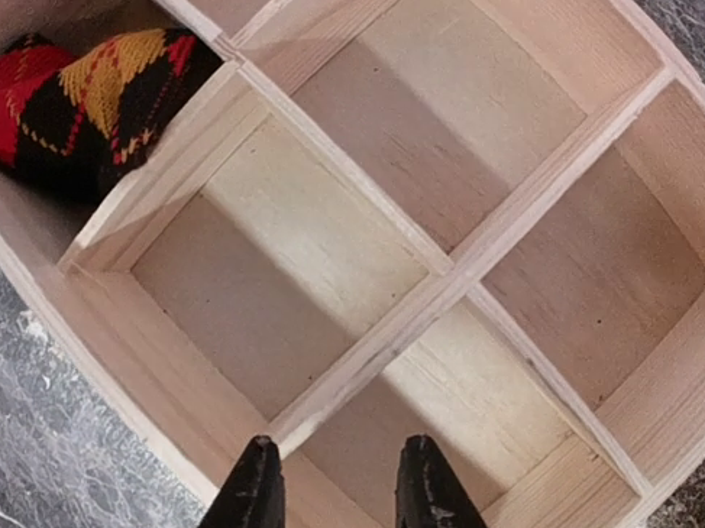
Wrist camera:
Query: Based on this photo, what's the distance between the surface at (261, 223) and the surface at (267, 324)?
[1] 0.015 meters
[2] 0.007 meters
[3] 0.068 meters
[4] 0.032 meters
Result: [4]
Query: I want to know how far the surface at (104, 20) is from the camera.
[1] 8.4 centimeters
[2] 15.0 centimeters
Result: [2]
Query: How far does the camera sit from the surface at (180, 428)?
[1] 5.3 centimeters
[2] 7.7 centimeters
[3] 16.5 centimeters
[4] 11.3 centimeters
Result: [4]
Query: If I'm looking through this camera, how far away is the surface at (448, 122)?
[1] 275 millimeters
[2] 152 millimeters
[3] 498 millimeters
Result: [2]
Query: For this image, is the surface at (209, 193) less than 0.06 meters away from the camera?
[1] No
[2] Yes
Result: [1]
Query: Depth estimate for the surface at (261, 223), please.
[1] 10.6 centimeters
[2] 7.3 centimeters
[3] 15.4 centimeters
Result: [3]
